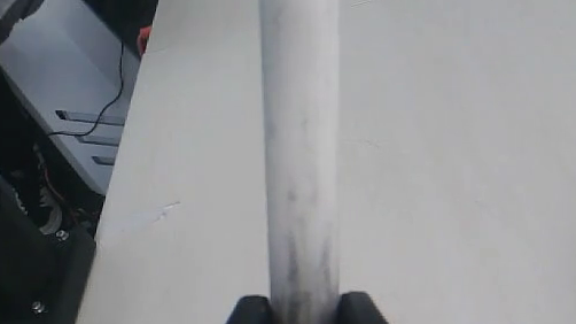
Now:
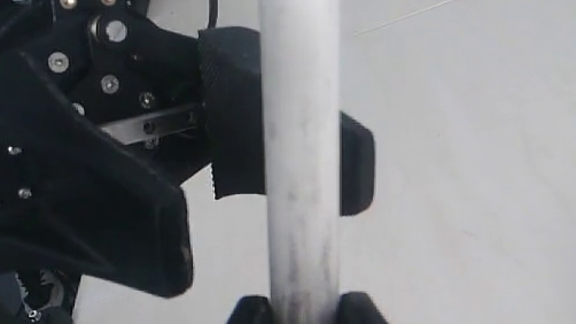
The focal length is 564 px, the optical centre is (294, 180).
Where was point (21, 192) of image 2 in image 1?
moved
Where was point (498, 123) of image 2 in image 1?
[522, 105]
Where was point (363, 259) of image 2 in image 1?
[379, 219]
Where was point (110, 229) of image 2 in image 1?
moved
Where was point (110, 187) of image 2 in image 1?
moved
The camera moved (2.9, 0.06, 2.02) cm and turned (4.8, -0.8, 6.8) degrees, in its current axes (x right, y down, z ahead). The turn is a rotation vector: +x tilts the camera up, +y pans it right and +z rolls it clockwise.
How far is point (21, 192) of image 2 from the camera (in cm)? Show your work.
In image 1: it moved, so can't triangulate
Estimated depth ≈ 15.1 cm
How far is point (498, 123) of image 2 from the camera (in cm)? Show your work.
In image 1: (522, 105)
Lens distortion: small
Corrected for the turn = (522, 105) rotated by (-4.8, 0.8, -6.8) degrees = (521, 126)
Disparity in x = 521 - 498 = 23 px
Pixels from centre = 521 - 294 = 227 px
Depth = (focal length * move right - pixels from centre * move ahead) / disparity = (564 * 2.9 - 227 * 2.02) / 23 = (1635.6 - 458.54) / 23 = 1177.06 / 23 = 51.2 cm
